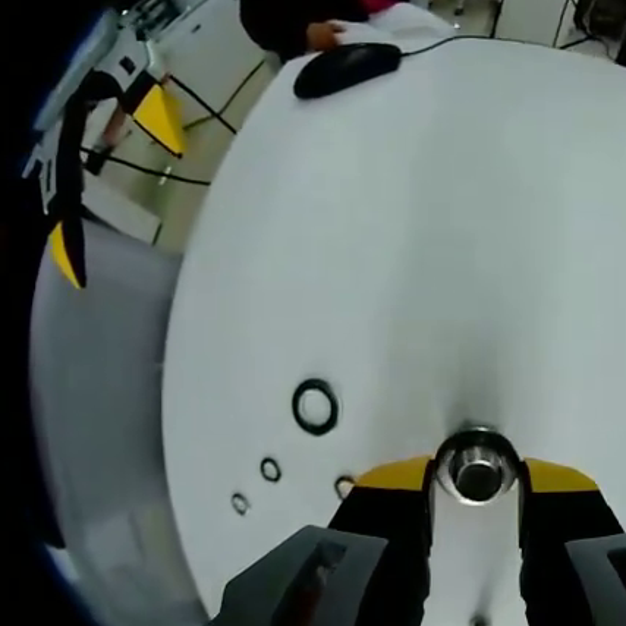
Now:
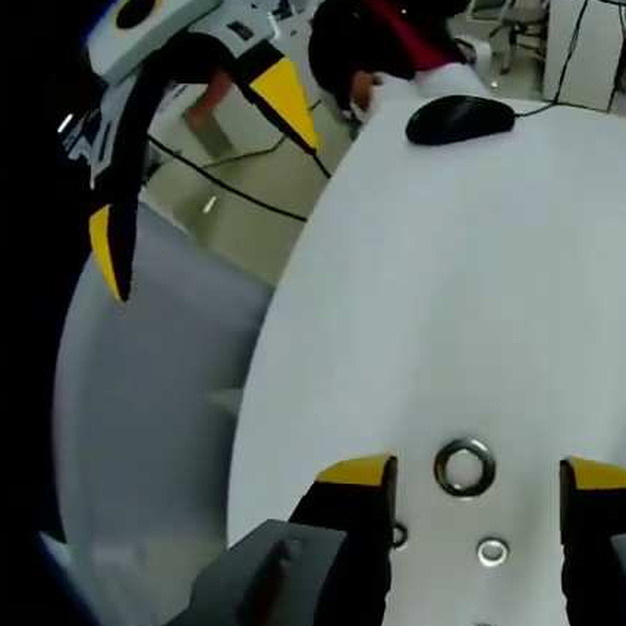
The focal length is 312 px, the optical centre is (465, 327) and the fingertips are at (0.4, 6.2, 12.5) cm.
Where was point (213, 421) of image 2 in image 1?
[152, 386]
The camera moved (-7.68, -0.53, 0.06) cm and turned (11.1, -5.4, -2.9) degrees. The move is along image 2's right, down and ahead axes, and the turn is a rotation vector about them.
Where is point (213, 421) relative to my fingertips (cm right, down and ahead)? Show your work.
Same point in image 1: (152, 386)
Lens distortion: too large to triangulate
Depth ≈ 17.8 cm
Right of the camera ≈ -19.9 cm
Down from the camera ≈ 7.4 cm
Offset = (right, down, depth) − fingertips = (-19.9, 7.4, 17.8) − (0.4, 6.2, 12.5) = (-20.3, 1.2, 5.3) cm
Between the fingers? no
